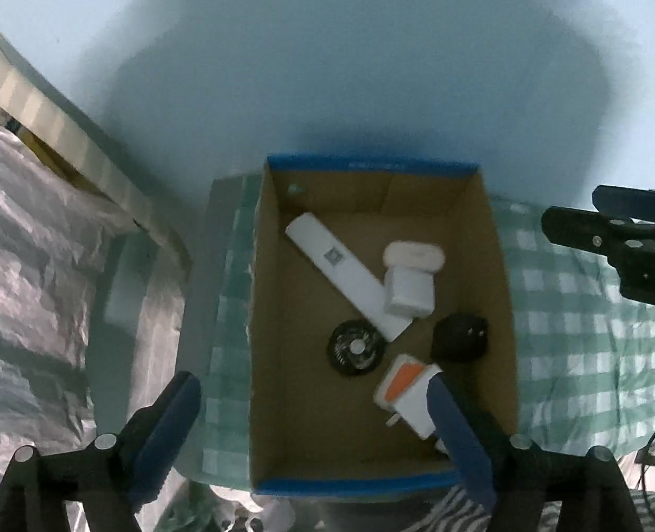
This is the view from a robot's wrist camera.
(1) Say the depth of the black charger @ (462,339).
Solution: 29.7 cm.
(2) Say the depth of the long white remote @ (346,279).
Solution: 37.3 cm.
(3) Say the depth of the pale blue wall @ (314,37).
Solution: 24.1 cm.
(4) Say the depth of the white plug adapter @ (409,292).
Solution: 34.6 cm.
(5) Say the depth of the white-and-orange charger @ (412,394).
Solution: 28.5 cm.
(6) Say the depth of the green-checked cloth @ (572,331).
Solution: 36.4 cm.
